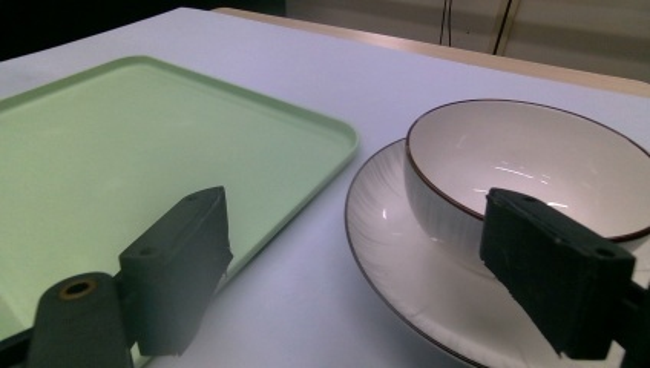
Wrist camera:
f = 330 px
Input: how far apart point (500, 324) and the tray @ (115, 154)
A rough figure will do. Say it as you would aloud.
Output: three hundred twenty-one millimetres
Input: how far between point (442, 200) and the plate @ (399, 253)
A rough figure will do. Say it as you would aloud.
Output: sixty-nine millimetres
Input: I'm checking: the tray @ (115, 154) further than 200 millimetres from the camera? Answer yes or no.
Output: yes
Input: Range to point (384, 40)? A rough figure will do. Say it as you would aloud.
Output: five hundred eighty-two millimetres
Input: How far off is point (442, 200) from whoever took this picture? A rough figure will do. Say it as you would aloud.
Output: one hundred forty-six millimetres
